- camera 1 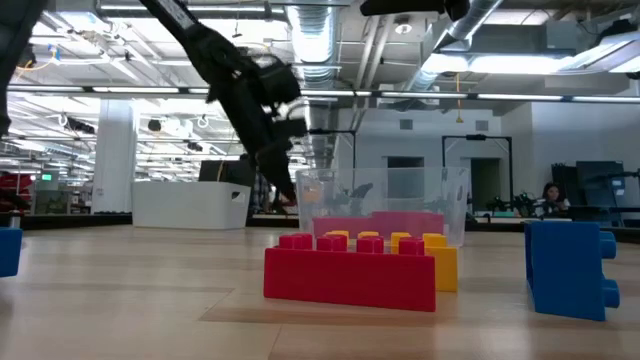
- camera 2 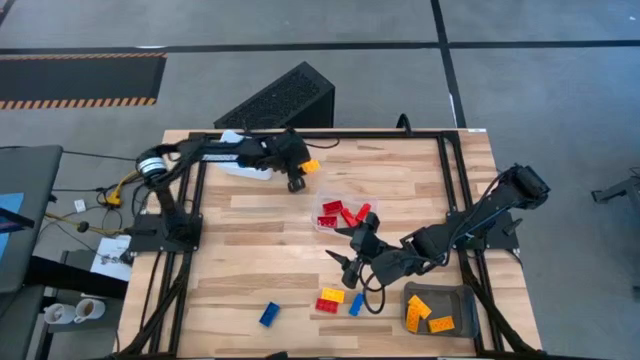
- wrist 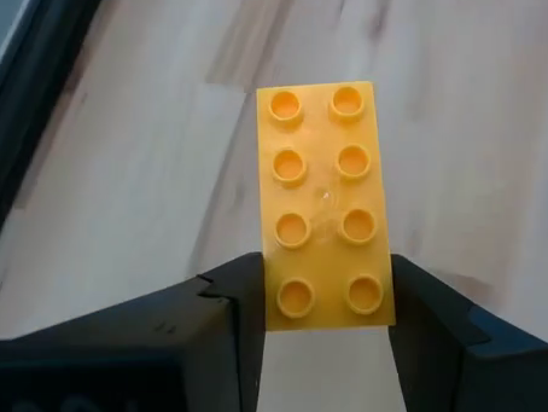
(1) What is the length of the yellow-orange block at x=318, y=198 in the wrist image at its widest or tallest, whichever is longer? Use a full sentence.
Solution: Lengthwise, the yellow-orange block at x=318, y=198 in the wrist image comes in at around 6.1cm.
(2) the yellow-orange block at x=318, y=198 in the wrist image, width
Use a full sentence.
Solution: The width of the yellow-orange block at x=318, y=198 in the wrist image is 3.1cm.
